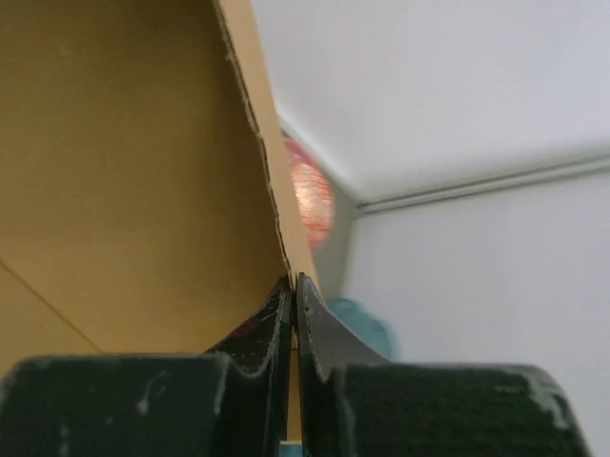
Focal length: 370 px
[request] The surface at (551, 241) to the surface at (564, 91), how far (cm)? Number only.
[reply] 23.6
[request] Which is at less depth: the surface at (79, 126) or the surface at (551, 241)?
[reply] surface at (79, 126)
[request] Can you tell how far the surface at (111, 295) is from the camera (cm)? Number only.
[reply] 20.5
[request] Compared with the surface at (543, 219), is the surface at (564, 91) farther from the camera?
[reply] no
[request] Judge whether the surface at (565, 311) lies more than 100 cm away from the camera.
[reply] no
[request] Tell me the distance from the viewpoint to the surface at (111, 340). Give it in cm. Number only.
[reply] 22.2
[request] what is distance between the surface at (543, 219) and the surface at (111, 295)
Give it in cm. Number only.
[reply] 68.0
